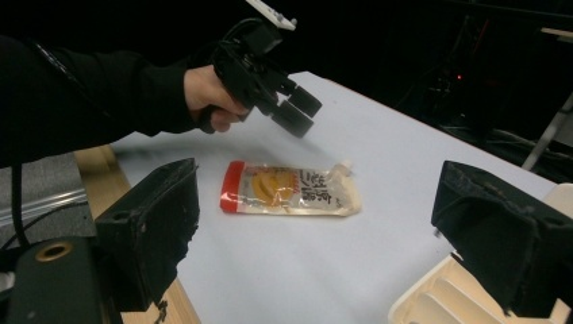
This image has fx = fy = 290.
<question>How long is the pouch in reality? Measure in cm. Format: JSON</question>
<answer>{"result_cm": 17.0}</answer>
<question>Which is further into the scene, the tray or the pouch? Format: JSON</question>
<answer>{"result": "pouch"}</answer>
